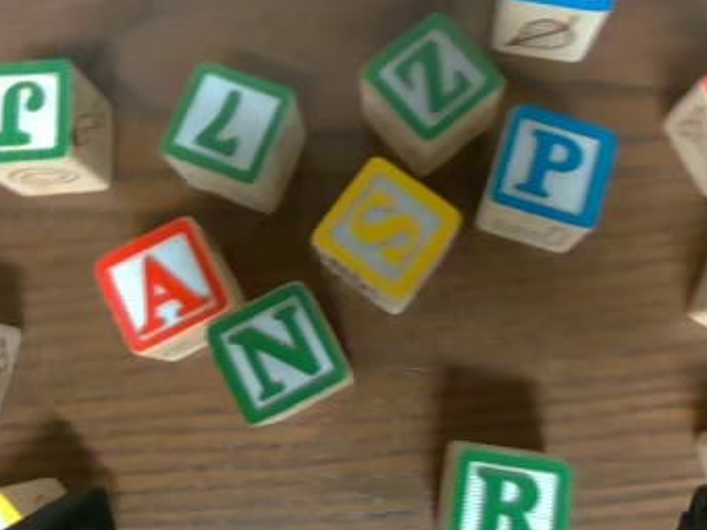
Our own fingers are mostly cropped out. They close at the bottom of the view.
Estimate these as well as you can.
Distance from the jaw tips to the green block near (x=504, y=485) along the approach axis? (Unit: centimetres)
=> approx. 6 centimetres
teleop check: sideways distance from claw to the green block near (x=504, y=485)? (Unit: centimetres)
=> right 3 centimetres
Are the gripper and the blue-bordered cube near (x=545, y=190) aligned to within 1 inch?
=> no
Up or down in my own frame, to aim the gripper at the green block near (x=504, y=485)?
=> down
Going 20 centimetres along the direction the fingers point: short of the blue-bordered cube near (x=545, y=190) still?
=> no
